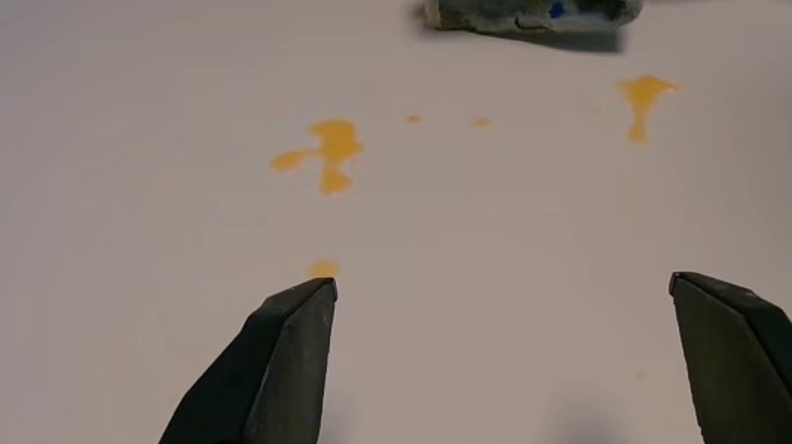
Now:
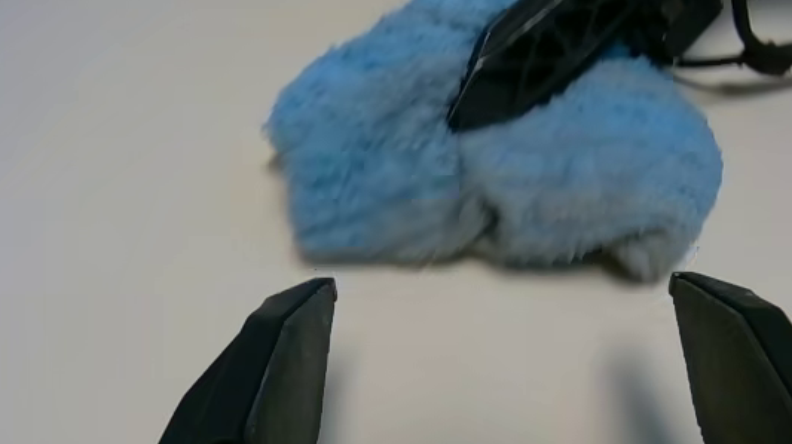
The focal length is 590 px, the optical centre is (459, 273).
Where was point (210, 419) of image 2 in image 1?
on the gripper
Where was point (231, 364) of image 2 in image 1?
on the gripper
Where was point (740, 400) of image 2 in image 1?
on the gripper
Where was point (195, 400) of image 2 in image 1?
on the gripper
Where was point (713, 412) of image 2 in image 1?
on the gripper
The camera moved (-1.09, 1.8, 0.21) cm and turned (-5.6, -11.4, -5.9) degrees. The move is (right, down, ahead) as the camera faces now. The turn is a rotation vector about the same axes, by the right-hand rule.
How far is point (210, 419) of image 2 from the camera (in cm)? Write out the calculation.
Same point in image 1: it moves with the camera, so can't triangulate
Depth by eye ≈ 7.5 cm
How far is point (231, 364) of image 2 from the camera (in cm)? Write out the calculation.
Same point in image 1: it moves with the camera, so can't triangulate
Depth by eye ≈ 8.5 cm
